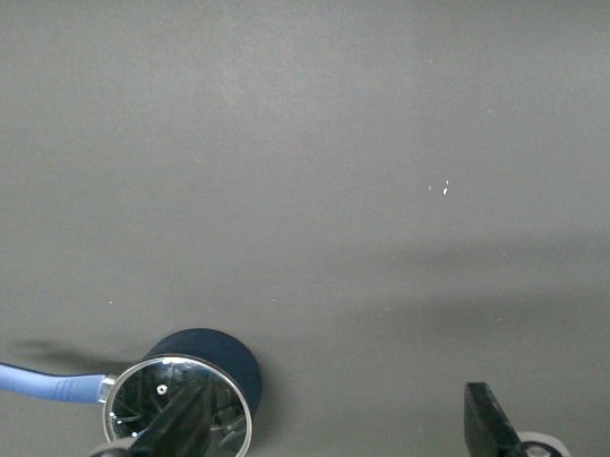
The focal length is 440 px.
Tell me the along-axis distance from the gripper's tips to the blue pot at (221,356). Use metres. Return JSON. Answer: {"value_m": 0.360}
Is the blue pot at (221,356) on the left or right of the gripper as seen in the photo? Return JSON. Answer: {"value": "left"}
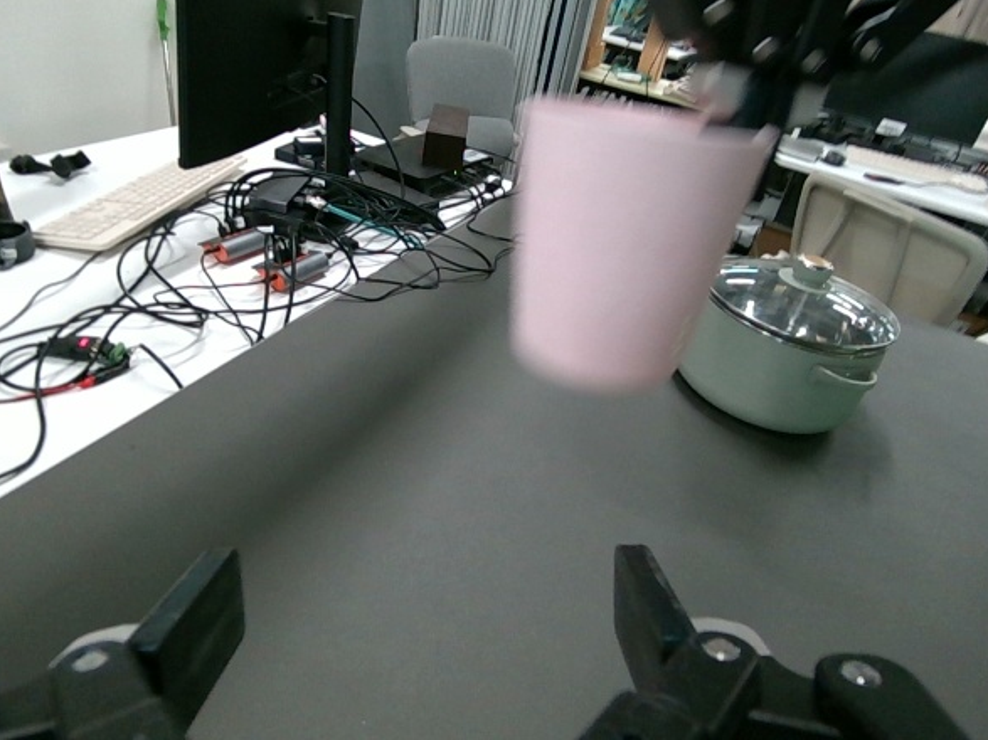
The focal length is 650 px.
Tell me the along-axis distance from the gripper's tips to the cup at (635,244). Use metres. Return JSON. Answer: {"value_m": 0.149}
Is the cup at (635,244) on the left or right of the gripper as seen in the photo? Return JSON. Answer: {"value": "right"}
